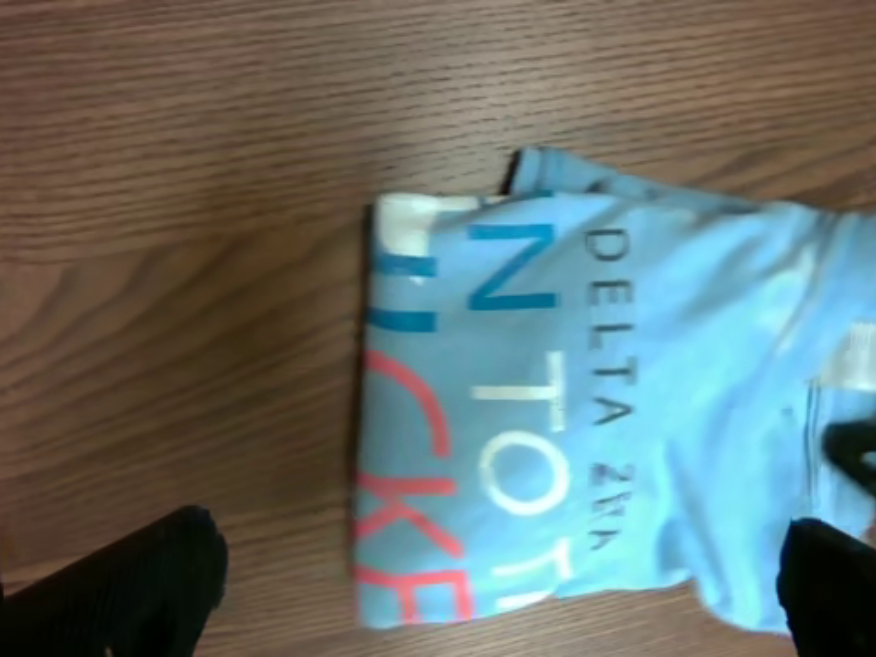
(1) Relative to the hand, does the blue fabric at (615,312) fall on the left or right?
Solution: right
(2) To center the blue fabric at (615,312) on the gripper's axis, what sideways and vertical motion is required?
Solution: right by 0.046 m, down by 0.026 m
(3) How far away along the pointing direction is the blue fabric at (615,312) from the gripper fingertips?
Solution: 0.146 m
